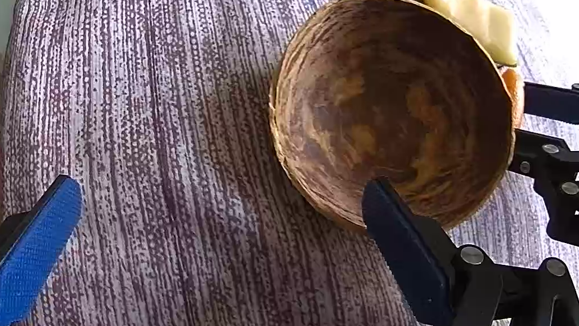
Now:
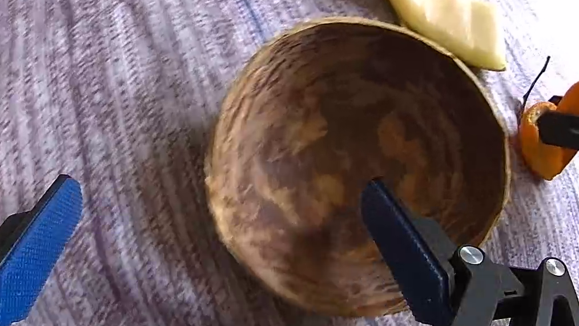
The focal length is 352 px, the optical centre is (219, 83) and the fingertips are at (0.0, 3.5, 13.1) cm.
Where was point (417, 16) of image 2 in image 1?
[443, 11]
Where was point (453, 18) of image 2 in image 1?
[474, 18]
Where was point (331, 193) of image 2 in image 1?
[364, 142]
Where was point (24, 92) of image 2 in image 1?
[101, 28]
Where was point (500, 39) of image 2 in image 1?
[513, 42]
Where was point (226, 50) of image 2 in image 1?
[284, 14]
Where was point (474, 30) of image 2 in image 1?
[491, 31]
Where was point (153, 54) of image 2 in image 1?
[221, 10]
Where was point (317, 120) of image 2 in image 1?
[358, 79]
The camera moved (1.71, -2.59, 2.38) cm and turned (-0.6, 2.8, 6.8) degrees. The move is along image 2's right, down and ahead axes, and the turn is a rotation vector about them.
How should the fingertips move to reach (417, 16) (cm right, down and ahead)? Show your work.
Same point in image 1: (443, 11)
Lens distortion: too large to triangulate
Estimated depth ≈ 16.0 cm
Right of the camera ≈ 10.3 cm
Down from the camera ≈ -3.5 cm
Offset = (right, down, depth) - fingertips = (10.3, -3.5, 16.0) - (0.0, 3.5, 13.1) = (10.3, -7.0, 2.9) cm
Between the fingers? no
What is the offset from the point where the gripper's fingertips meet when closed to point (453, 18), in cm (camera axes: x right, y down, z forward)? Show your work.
Same point in image 1: (474, 18)
Lens distortion: too large to triangulate
Estimated depth ≈ 15.8 cm
Right of the camera ≈ 12.7 cm
Down from the camera ≈ -3.6 cm
Offset = (right, down, depth) - fingertips = (12.7, -3.6, 15.8) - (0.0, 3.5, 13.1) = (12.7, -7.1, 2.7) cm
Between the fingers? no
